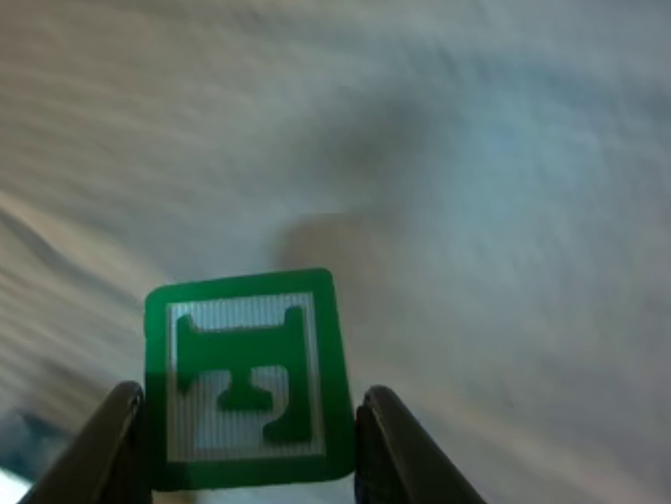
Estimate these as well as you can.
Give the depth of the green block at 243,365 relative to the camera.
A) 0.09 m
B) 0.24 m
C) 0.15 m
A

How far should the jaws open to grab the green block at 243,365?
0.03 m

